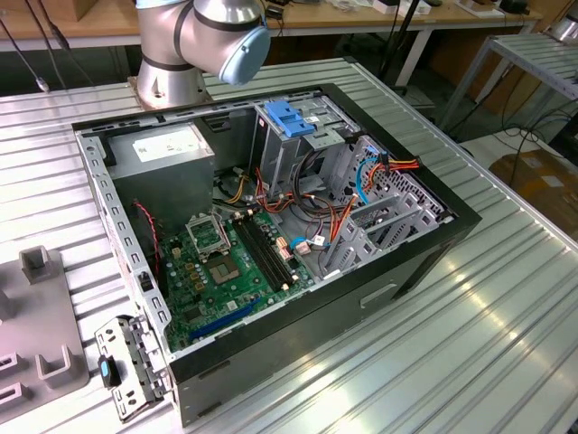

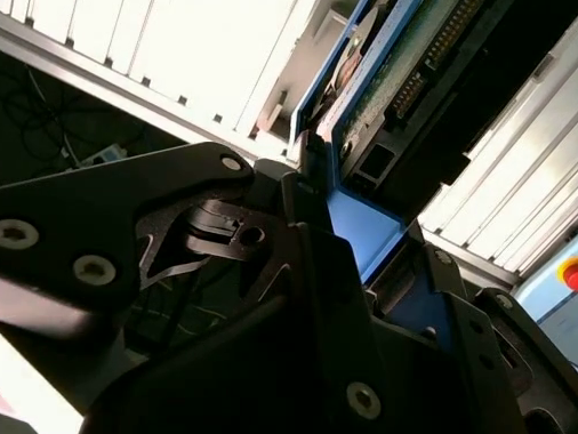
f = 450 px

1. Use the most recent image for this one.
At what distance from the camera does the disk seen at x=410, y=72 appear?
From the lens, the disk seen at x=410, y=72 is about 11.8 cm away.
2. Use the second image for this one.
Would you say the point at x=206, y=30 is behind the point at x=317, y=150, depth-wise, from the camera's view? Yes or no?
Yes
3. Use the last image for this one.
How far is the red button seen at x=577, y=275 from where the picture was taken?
The camera's distance to the red button seen at x=577, y=275 comes out to 47.3 cm.
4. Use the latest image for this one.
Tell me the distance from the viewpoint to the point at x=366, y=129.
The point at x=366, y=129 appears at a camera distance of 13.4 cm.
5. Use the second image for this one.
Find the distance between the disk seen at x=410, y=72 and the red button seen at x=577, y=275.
The Euclidean distance from the disk seen at x=410, y=72 to the red button seen at x=577, y=275 measures 46.5 cm.
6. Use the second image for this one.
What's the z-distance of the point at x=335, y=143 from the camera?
The camera sees the point at x=335, y=143 at a depth of 15.3 cm.
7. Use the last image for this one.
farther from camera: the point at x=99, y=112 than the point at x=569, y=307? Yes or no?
Yes
